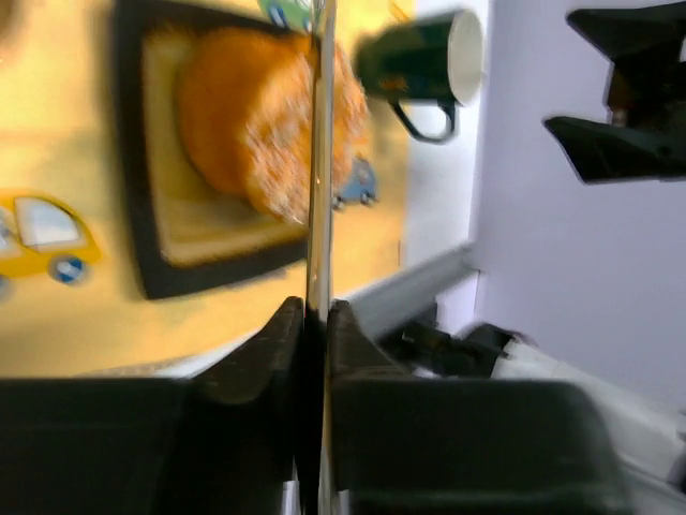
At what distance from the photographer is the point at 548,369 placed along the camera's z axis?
50.7cm

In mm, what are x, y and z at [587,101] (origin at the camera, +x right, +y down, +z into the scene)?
(410, -259, 674)

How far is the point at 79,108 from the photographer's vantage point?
0.817ft

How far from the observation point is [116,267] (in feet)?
0.932

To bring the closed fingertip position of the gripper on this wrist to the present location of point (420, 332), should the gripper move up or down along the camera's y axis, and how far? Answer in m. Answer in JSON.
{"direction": "down", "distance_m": 0.085}

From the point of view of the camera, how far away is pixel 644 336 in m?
0.700

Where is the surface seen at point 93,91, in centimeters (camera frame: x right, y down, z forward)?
(-14.6, -10.3, 25.3)

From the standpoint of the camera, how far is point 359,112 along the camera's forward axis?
309 mm

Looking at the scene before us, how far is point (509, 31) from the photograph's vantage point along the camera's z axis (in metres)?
0.718

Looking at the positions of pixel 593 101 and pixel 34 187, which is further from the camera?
pixel 593 101

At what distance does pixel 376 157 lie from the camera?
501 millimetres

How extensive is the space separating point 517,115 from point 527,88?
1.80 inches

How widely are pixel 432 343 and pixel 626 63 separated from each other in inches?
15.15

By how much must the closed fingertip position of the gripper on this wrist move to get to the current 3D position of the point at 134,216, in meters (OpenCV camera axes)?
(-0.121, -0.045, 0.115)

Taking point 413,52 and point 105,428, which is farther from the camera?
point 413,52

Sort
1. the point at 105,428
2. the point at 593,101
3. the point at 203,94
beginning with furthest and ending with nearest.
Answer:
the point at 593,101
the point at 203,94
the point at 105,428

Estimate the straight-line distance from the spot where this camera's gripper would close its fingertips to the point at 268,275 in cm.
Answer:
25.5

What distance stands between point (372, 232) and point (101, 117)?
1.083ft

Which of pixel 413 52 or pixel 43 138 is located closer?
pixel 43 138

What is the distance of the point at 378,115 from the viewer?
1.598ft

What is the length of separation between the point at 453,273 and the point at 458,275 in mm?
23

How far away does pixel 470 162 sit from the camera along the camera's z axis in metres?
0.717

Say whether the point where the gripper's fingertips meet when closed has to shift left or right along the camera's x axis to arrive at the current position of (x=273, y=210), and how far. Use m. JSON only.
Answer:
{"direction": "left", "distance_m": 0.034}

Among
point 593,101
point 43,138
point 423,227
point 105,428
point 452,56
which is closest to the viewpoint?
point 105,428

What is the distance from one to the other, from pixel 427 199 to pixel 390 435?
2.002 feet

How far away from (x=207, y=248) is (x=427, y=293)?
0.430m

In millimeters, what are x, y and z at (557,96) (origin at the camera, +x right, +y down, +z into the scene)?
(374, -277, 699)
